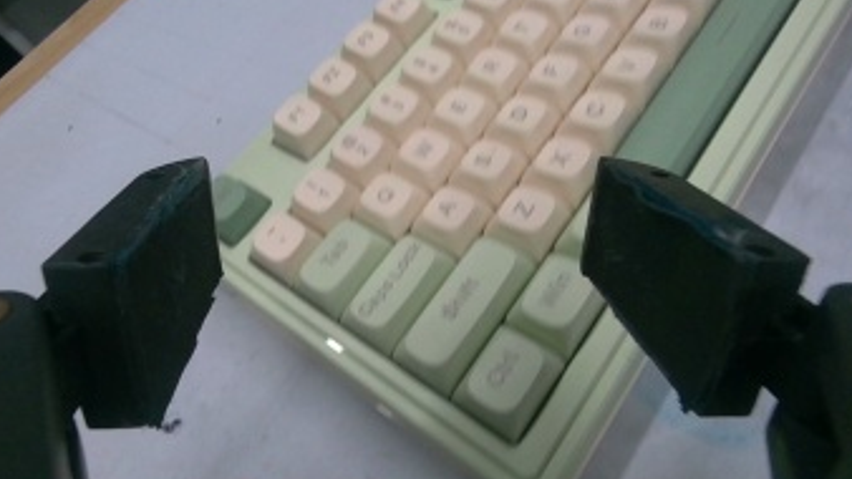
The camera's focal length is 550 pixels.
Suppose a toy car drives from the green space bar at pixel 674,127 straight to the photo's left side. Does it have to cross the middle of the photo? Return JSON.
Answer: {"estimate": "yes"}
When the green space bar at pixel 674,127 is pulled away from the Ctrl key at pixel 515,371, which side of the green space bar at pixel 674,127 goes last, right or left? Return JSON.
Answer: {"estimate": "left"}
If the photo is cropped starting at the lower edge, would the Ctrl key at pixel 515,371 be removed before the green space bar at pixel 674,127? Return JSON.
Answer: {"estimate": "yes"}
